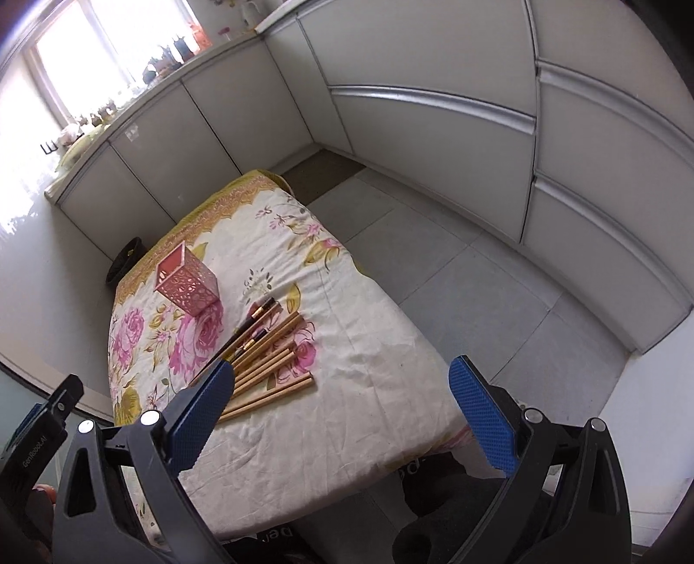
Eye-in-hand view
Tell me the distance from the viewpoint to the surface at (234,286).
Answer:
Around 44.3 cm
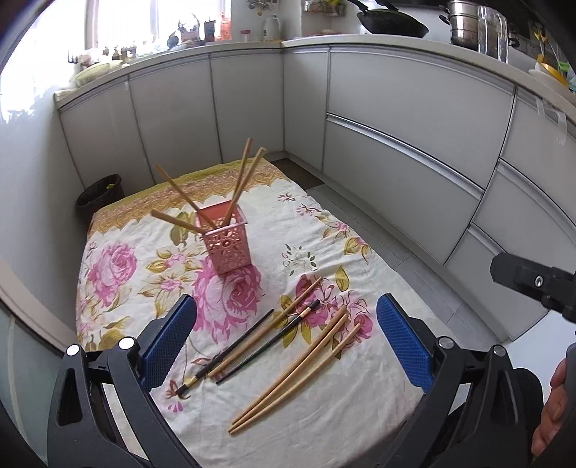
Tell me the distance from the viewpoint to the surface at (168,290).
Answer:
Around 35.0 cm
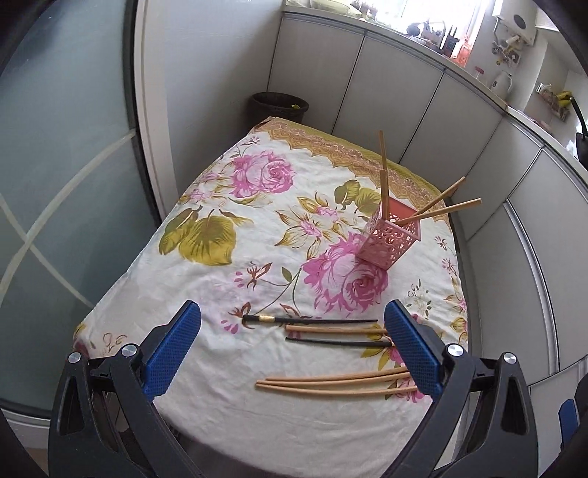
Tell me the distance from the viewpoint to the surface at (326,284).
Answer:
Around 34.3 cm
